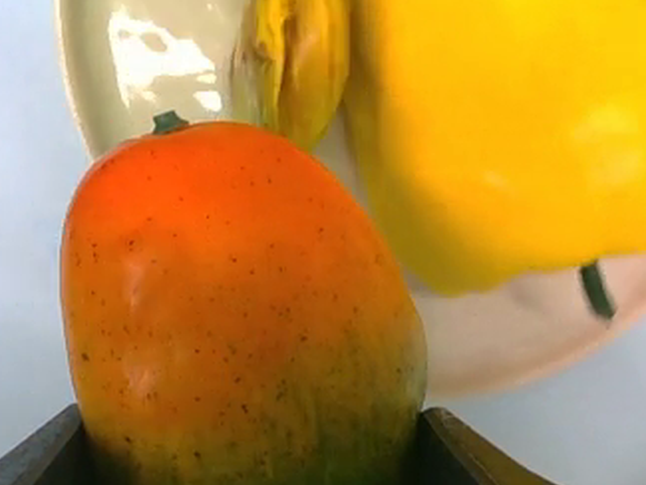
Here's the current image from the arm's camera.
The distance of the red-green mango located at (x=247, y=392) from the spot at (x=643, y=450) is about 194 mm.
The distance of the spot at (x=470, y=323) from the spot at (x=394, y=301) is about 108 mm.
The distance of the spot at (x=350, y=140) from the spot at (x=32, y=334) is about 103 mm.
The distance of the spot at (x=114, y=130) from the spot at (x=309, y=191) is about 94 mm.
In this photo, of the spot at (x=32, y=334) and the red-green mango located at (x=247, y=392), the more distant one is the spot at (x=32, y=334).
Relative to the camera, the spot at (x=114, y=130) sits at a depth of 203 mm.
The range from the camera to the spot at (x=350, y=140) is 186 mm.
